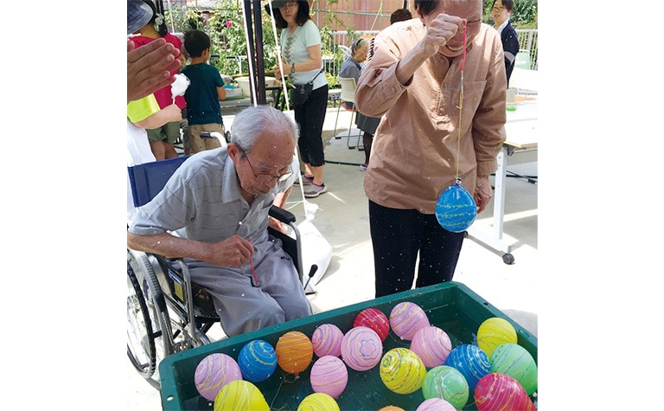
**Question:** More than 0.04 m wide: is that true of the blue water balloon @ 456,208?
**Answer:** Yes

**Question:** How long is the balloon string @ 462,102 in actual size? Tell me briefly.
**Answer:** My estimate is 0.37 m.

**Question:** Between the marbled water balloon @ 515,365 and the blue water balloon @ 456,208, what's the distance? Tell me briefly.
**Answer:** My estimate is 0.39 m.

